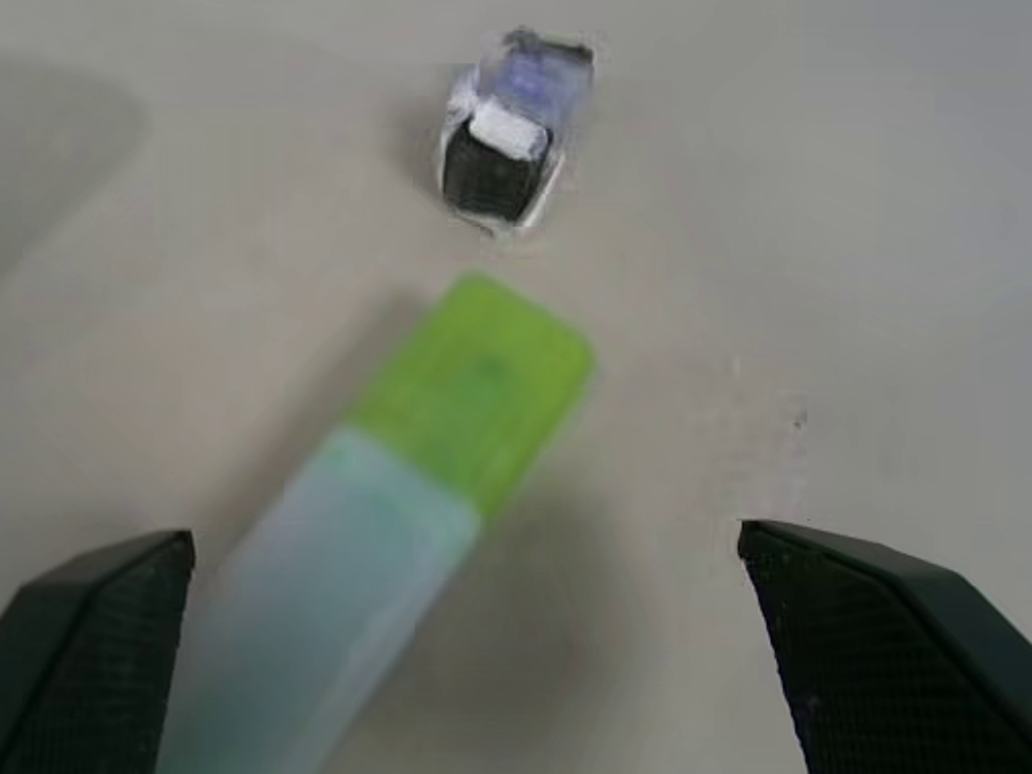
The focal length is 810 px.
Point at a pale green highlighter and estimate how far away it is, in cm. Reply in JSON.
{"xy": [325, 591], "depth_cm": 11.0}
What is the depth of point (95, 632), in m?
0.072
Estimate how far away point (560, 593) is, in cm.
12.8
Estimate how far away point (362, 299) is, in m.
0.151
